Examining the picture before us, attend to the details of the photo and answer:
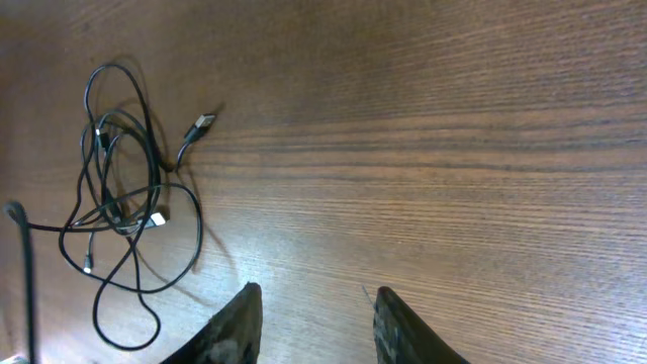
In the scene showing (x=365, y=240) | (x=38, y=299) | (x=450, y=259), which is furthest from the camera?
(x=38, y=299)

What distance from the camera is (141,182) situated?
0.343 metres

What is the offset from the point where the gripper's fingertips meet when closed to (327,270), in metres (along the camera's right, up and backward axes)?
(0.005, -0.028, -0.137)

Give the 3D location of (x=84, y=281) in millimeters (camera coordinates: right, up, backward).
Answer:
(-340, -145, -468)

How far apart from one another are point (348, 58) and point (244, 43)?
88 mm

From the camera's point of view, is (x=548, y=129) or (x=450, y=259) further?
(x=450, y=259)

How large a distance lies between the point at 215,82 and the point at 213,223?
0.121m

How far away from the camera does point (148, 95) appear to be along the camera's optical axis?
31.3 cm

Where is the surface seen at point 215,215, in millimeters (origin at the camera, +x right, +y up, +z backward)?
(-92, -31, -287)

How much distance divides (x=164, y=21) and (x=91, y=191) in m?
0.245

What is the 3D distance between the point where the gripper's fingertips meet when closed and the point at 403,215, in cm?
11.3

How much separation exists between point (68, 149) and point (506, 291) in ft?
1.678

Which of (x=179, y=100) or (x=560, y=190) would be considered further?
(x=179, y=100)

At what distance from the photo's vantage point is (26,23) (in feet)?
1.435

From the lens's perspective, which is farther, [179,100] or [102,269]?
[102,269]

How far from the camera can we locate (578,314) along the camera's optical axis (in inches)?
6.14

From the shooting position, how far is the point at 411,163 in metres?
0.188

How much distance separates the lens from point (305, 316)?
0.820 ft

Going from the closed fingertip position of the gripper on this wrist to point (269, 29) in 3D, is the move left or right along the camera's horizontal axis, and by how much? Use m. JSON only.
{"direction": "left", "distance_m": 0.035}

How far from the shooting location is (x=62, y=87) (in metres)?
0.410

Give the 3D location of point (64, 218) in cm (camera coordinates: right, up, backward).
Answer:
(-37.1, -5.5, -47.0)

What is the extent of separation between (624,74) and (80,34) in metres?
0.474

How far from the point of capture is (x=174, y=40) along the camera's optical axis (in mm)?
281

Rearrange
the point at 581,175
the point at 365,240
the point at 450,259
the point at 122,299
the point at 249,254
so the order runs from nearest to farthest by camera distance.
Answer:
1. the point at 581,175
2. the point at 450,259
3. the point at 365,240
4. the point at 249,254
5. the point at 122,299

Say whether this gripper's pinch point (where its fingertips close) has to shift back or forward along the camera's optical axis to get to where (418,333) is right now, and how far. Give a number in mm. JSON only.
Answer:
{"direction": "back", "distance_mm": 30}

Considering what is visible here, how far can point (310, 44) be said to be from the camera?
0.691 ft

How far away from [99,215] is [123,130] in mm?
126
